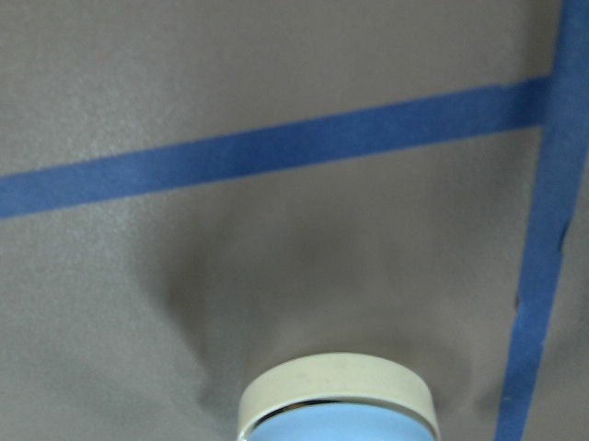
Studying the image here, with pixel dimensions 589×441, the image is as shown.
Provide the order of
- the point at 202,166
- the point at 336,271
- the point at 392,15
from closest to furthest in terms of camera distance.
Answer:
the point at 392,15 < the point at 202,166 < the point at 336,271

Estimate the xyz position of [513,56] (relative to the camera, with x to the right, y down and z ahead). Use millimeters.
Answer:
(46, -35, 89)

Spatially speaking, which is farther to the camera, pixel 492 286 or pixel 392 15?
pixel 492 286

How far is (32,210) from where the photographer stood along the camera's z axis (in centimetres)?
11.3

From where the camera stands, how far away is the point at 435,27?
0.09 m

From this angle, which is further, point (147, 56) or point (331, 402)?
point (331, 402)

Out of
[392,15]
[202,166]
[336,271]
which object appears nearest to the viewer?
[392,15]

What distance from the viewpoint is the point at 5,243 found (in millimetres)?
119

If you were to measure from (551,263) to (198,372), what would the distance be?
123mm

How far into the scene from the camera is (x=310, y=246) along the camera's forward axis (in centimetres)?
12.0

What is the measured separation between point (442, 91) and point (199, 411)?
149 mm

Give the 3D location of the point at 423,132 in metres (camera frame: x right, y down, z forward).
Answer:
(0.030, -0.021, 0.099)

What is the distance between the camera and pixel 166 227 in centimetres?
11.6

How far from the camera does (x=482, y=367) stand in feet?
0.51

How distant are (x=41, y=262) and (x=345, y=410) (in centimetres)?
9.9

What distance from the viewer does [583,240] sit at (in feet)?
0.39

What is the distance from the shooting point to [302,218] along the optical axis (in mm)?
114

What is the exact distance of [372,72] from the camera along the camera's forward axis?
90 mm

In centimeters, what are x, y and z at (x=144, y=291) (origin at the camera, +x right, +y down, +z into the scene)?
(-4.6, 2.1, 13.1)

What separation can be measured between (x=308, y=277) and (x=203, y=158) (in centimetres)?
4.8

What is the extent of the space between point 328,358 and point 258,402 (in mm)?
27

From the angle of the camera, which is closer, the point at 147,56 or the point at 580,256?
the point at 147,56
